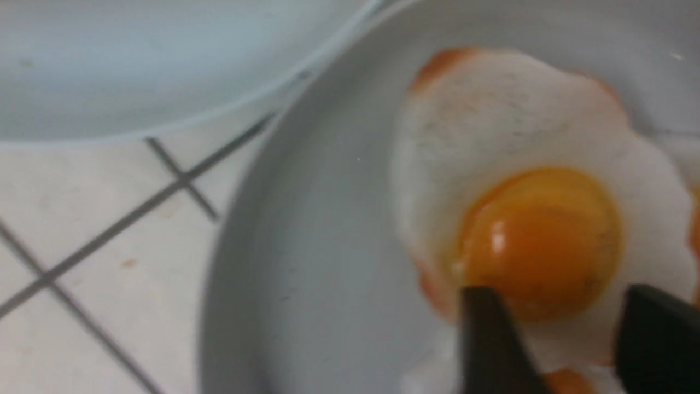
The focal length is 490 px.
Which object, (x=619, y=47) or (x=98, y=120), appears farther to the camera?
(x=619, y=47)

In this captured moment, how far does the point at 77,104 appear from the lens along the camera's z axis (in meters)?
0.11

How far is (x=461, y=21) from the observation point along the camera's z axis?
122mm

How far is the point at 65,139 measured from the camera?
0.367 feet

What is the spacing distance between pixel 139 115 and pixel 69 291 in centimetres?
4.5

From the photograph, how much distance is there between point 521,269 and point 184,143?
0.282 feet

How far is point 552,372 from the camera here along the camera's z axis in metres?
0.12

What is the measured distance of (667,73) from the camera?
5.56 inches

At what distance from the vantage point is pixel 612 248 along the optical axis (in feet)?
0.38

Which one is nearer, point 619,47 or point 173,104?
point 173,104

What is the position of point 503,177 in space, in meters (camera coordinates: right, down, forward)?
(0.034, -0.007, 0.117)

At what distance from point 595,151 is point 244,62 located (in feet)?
0.28

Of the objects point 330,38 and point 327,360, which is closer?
point 330,38

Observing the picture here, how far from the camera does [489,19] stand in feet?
0.41

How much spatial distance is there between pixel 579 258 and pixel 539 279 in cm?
1.0

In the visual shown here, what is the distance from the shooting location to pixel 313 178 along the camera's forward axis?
123mm

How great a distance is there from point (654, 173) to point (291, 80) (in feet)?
0.29

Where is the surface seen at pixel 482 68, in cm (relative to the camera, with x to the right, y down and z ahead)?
(2.8, -3.2, 11.5)

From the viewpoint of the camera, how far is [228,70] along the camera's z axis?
4.61 inches

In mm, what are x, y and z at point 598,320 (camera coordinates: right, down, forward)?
(56, 27, 118)

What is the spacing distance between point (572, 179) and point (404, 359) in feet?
0.21
